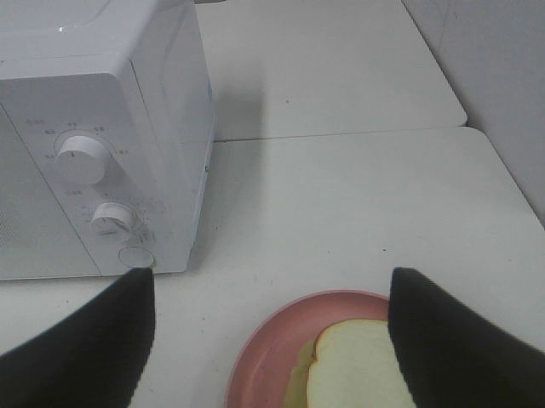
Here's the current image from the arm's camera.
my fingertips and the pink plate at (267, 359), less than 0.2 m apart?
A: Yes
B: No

B

